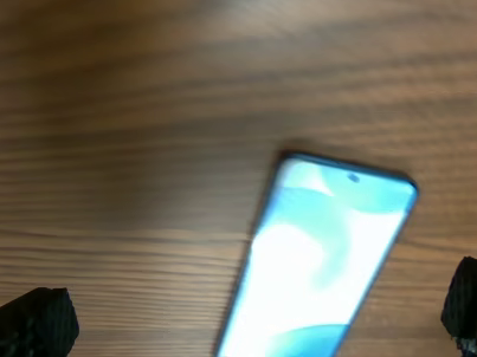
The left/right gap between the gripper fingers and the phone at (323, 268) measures 4.3cm to the right.
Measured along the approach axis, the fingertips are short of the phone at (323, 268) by 9.7cm.
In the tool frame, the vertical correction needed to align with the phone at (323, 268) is 6.9cm down.
